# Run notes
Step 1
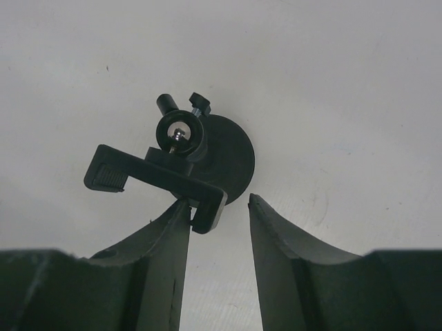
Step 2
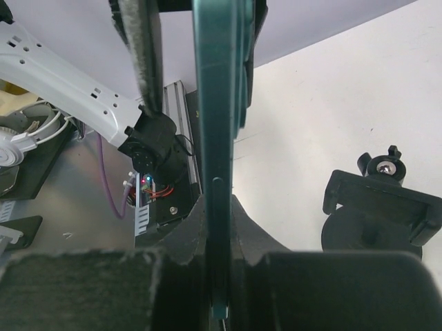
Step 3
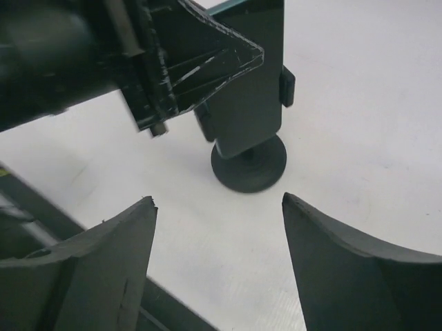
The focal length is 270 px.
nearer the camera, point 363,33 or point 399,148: Point 399,148.
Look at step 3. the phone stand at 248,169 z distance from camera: 0.387 meters.
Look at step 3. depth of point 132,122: 0.467 meters.
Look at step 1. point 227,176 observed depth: 0.314 meters.
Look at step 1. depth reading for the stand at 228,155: 0.315 meters.
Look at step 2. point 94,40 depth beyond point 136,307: 0.566 meters.
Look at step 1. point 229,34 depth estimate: 0.341 meters.
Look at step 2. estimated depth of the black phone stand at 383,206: 0.196 meters.
